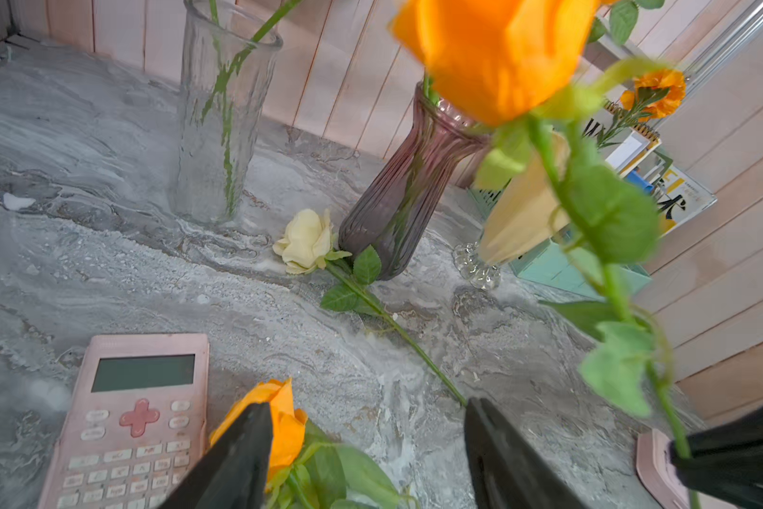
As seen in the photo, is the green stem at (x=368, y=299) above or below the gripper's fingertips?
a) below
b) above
b
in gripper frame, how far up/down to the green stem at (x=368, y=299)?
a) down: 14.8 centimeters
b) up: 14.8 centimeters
a
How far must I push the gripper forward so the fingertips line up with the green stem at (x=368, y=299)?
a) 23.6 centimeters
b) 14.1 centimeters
a
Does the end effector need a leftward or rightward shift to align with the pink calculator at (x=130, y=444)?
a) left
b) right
a
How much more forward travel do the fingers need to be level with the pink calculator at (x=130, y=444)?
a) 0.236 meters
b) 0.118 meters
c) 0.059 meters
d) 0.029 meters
c
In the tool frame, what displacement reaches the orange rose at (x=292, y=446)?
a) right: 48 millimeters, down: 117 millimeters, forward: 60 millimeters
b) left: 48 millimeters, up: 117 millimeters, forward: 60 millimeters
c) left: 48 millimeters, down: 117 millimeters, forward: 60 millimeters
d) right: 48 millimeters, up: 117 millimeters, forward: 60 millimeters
c
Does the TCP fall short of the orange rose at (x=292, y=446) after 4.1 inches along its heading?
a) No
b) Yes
a
